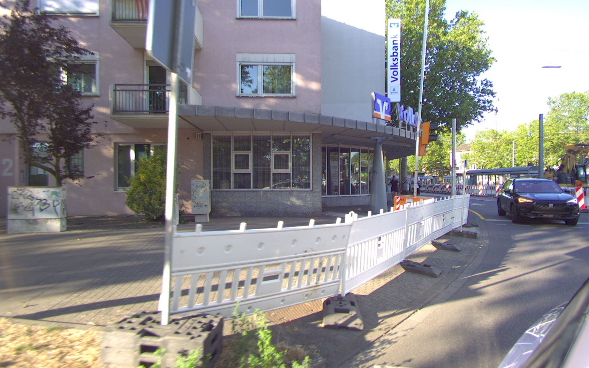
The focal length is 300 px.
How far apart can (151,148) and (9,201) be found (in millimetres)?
4434

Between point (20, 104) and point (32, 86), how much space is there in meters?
1.65

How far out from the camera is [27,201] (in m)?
7.54

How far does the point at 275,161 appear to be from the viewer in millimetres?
11320

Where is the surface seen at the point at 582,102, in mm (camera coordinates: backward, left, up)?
(-55264, -52896, 13603)

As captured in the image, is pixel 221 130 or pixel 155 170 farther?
pixel 221 130

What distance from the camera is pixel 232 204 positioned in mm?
11125

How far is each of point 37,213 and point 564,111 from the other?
77343mm

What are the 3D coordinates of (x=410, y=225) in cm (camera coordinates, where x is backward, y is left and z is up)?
(-554, -218, -80)

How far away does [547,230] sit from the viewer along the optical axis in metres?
9.21

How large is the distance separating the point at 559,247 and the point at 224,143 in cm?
1001

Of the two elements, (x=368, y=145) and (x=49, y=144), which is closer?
(x=49, y=144)

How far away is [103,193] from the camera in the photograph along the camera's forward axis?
1105 cm

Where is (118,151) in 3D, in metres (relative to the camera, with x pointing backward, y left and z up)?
(-11.40, 6.44, 1.03)

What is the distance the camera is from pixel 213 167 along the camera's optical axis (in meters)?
11.1

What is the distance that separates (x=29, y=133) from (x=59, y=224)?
107 inches

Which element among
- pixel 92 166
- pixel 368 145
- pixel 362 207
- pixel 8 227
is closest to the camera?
pixel 8 227

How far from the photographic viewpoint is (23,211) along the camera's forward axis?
24.7 feet

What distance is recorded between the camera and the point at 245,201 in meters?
11.1

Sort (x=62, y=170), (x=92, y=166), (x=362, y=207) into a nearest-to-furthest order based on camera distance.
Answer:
(x=62, y=170) < (x=92, y=166) < (x=362, y=207)

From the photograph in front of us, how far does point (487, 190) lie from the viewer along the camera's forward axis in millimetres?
29901

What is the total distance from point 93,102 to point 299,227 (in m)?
8.62

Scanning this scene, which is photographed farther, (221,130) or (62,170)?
(221,130)
